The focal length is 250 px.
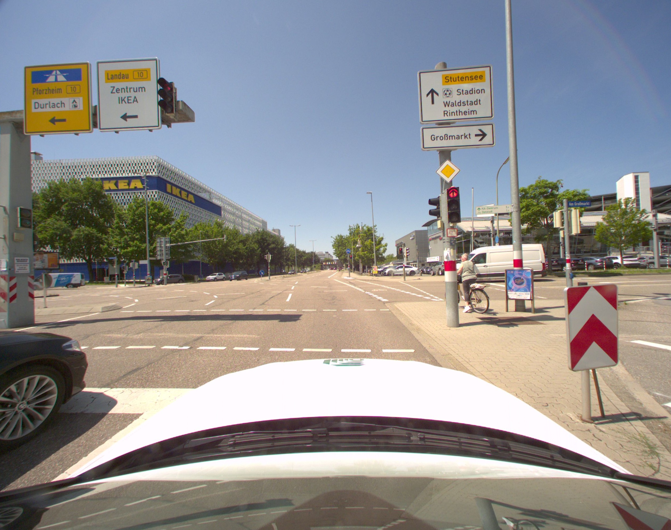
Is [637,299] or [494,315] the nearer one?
[494,315]

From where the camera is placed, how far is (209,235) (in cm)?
5372

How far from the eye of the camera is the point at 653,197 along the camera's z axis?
78.1 m

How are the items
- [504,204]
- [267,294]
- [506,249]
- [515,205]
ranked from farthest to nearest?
[515,205]
[506,249]
[267,294]
[504,204]

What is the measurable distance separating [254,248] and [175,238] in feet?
77.0

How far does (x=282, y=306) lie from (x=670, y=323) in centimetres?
1030

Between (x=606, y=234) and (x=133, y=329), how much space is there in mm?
37359

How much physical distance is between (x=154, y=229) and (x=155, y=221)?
3044mm

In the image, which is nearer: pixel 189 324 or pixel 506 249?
pixel 189 324

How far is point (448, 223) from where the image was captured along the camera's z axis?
51.0 meters

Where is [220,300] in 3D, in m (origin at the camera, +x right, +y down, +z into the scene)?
(-5.56, 1.70, 11.69)

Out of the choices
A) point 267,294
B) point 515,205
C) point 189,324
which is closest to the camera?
point 189,324

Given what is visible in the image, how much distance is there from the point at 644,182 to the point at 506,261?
328 ft

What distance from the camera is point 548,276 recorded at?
16.5 m

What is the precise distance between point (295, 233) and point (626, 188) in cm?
10056

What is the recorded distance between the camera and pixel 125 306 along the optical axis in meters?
10.6

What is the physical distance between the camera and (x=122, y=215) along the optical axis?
1746 inches

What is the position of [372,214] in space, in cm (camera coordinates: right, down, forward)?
(390, -584, 3027)

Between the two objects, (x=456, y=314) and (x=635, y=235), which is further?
(x=635, y=235)

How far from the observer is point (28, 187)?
23.7ft

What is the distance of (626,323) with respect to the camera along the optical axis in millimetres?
5754

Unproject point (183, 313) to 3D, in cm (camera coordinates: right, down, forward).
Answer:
(-527, 165, 844)

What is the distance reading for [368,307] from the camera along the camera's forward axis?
892 cm
